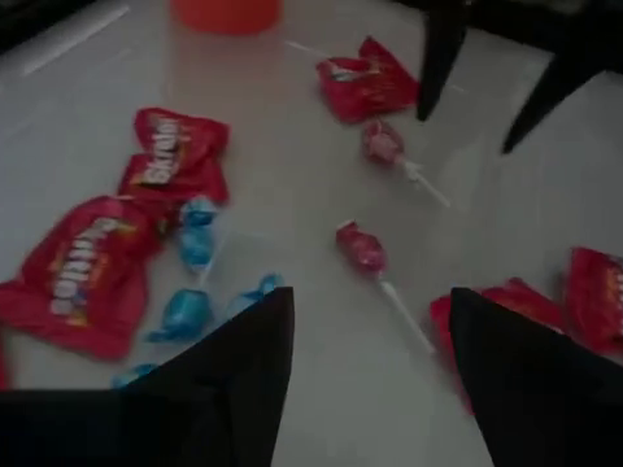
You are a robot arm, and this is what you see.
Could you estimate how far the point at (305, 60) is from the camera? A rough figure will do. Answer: 0.38 m.
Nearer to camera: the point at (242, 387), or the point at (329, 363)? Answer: The point at (242, 387).
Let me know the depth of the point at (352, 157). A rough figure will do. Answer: 0.31 m.
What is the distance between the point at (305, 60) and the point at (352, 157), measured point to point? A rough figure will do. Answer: 0.13 m.
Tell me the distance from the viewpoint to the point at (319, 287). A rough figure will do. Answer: 0.24 m.
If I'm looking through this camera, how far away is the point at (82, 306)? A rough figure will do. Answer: 0.21 m.
